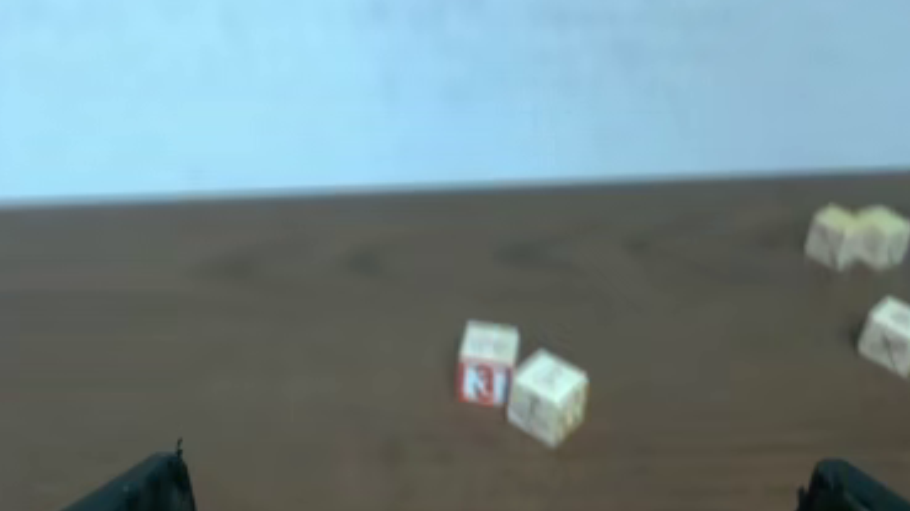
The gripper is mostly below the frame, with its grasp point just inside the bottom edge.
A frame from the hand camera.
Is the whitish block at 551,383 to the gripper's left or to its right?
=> right
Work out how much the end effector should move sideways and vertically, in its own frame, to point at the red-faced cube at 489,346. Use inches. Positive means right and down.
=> [-0.2, 7.1]
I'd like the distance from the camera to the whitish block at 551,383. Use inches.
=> 16.2
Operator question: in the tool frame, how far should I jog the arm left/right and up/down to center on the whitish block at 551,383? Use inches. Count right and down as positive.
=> [1.1, 7.3]
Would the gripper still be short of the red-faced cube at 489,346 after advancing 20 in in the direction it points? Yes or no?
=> no
